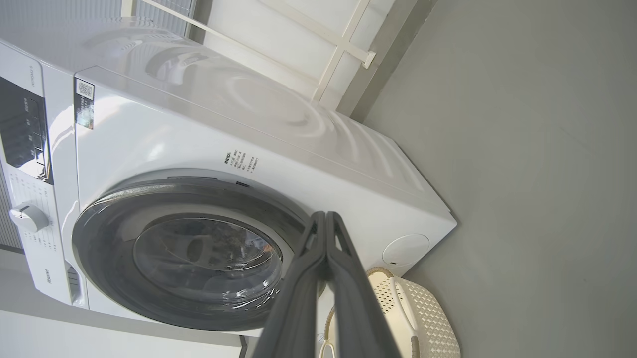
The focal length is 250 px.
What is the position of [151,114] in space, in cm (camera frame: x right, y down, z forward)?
(-21.0, -8.1, 30.0)

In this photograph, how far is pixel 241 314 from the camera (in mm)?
547

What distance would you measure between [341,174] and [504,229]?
296 millimetres

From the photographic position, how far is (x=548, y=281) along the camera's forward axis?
1.078ft

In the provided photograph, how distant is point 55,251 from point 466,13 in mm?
1111

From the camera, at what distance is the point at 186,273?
20.03 inches

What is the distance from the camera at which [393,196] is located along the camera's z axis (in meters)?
0.424

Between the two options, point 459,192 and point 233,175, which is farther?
point 459,192

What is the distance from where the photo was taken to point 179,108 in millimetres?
318

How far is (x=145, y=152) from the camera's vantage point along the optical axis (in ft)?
1.077

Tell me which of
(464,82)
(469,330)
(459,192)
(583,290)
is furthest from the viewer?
(464,82)

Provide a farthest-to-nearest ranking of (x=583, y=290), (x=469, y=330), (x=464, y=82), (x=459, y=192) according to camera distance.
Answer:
(x=464, y=82) → (x=459, y=192) → (x=469, y=330) → (x=583, y=290)

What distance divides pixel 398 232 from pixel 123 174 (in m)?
0.462

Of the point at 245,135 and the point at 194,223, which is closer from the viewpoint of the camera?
the point at 245,135

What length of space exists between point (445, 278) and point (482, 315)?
0.092 meters

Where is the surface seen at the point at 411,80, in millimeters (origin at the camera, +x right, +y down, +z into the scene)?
(314, -332, 820)

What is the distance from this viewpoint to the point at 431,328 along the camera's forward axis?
1.248 feet

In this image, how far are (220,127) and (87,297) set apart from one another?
49.9 centimetres

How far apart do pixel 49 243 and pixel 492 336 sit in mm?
764

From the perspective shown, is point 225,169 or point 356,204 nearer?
point 225,169

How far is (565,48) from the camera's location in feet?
1.312

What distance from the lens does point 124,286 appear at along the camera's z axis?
445 millimetres

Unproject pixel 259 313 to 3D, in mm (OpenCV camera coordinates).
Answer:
(-133, 305, 542)
